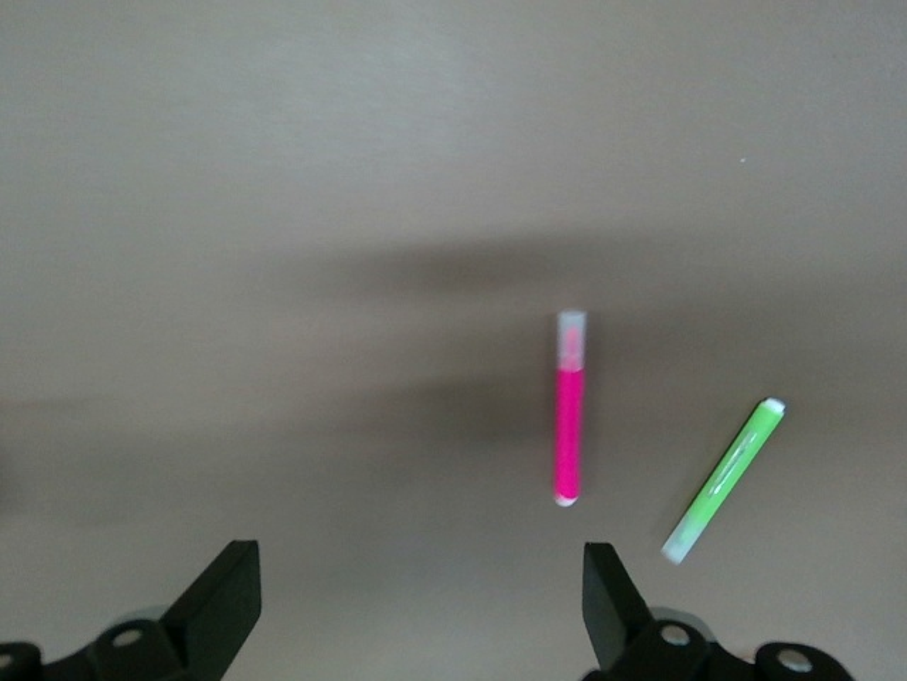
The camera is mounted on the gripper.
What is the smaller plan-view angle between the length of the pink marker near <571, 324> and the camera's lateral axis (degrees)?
88°.
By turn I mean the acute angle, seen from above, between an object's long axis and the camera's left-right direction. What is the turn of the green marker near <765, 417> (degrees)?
65°.
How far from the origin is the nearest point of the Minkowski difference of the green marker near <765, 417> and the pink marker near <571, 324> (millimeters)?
74 mm.
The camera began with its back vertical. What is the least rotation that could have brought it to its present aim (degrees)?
73°.
